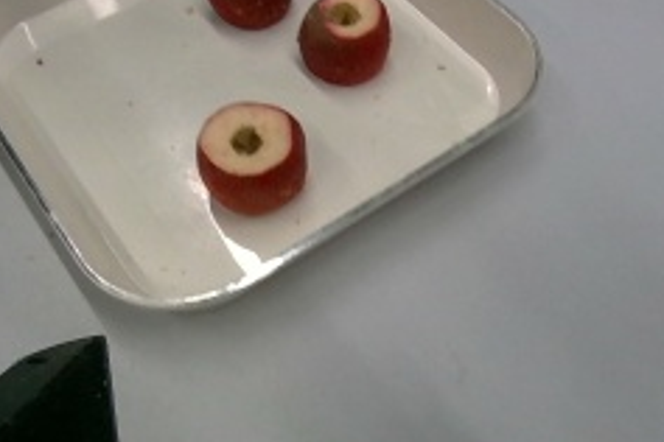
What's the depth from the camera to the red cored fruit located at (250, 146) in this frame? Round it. That's 17 centimeters.
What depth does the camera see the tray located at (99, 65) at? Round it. Estimated at 20 centimeters.
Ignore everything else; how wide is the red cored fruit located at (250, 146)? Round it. 3 centimeters
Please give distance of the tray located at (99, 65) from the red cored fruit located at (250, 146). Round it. 7 centimeters
